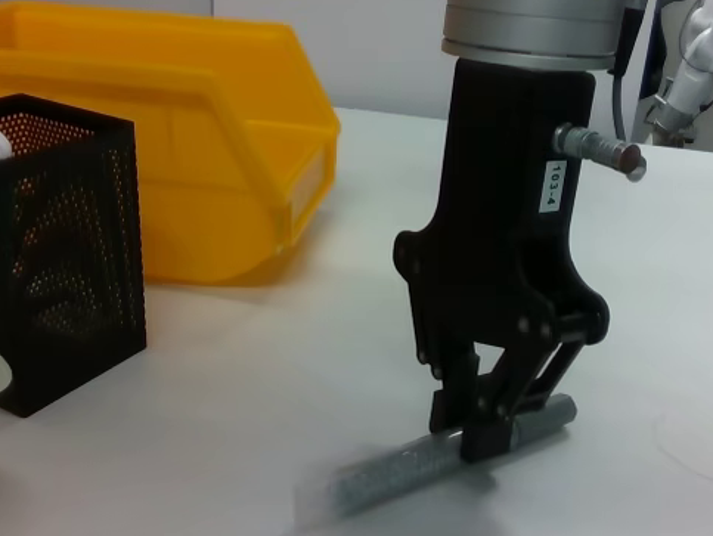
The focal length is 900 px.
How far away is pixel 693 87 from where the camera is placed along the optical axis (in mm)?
1859

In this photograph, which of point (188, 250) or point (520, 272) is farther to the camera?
point (188, 250)

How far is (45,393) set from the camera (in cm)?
37.6

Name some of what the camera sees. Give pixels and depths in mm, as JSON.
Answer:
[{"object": "art knife", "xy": [384, 471], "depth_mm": 340}, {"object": "trash can", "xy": [177, 105], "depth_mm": 431}, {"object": "pen holder", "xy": [30, 268], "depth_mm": 350}]

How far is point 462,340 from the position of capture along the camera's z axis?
32.5 centimetres

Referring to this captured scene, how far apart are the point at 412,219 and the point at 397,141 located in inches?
6.95

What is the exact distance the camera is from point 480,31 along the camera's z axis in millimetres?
262

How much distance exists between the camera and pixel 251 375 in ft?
1.337

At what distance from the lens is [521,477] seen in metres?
0.352

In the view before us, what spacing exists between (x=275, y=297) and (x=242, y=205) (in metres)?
0.056

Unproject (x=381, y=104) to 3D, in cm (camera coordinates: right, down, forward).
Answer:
(2.4, -15.7, 85.5)

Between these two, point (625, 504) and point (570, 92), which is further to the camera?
point (625, 504)

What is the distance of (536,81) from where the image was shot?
0.267 meters

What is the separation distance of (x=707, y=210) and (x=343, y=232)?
0.260 meters

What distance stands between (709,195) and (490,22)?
454 mm

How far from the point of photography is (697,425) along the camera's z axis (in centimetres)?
39.2

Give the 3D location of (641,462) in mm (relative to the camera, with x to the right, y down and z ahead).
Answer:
(113, 78, 365)

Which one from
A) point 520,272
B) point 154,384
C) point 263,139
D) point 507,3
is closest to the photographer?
point 507,3
